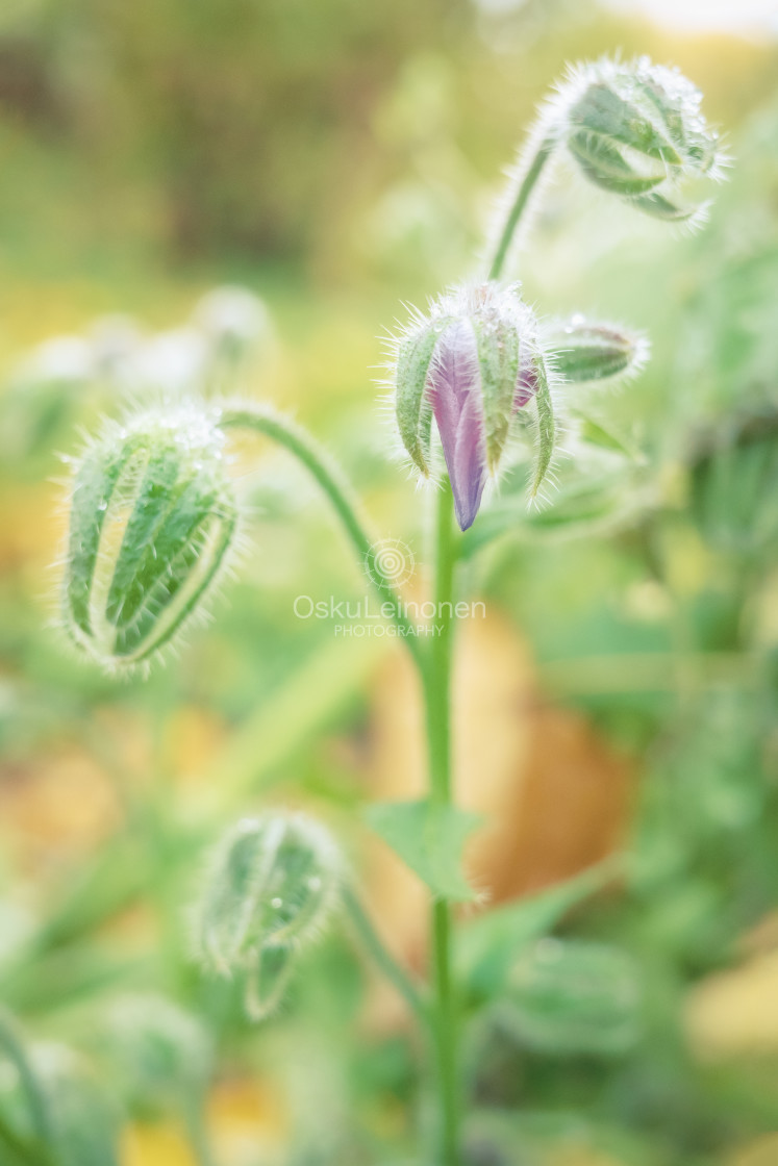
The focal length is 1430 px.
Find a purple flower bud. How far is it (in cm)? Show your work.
Location: (470, 387)
Endpoints: (463, 530), (477, 284)
Span in the image = √((477 - 463)² + (530 - 284)²) = 246 px
True span ≈ 1.5 cm
Depth = focal length · true span / span in the image = 1430 · 1.5 / 246 = 8.7 cm
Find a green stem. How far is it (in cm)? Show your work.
Location: (333, 493)
Endpoints: (259, 405), (420, 659)
Span in the image = √((420 - 259)² + (659 - 405)²) = 301 px
True span ≈ 2.1 cm
Depth = focal length · true span / span in the image = 1430 · 2.1 / 301 = 10.0 cm
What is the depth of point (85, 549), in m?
0.099
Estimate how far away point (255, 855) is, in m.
0.111
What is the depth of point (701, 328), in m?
0.134
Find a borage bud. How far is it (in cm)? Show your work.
Location: (146, 534)
Endpoints: (106, 667), (185, 406)
Span in the image = √((185 - 106)² + (667 - 406)²) = 273 px
True span ≈ 1.9 cm
Depth = focal length · true span / span in the image = 1430 · 1.9 / 273 = 10.0 cm
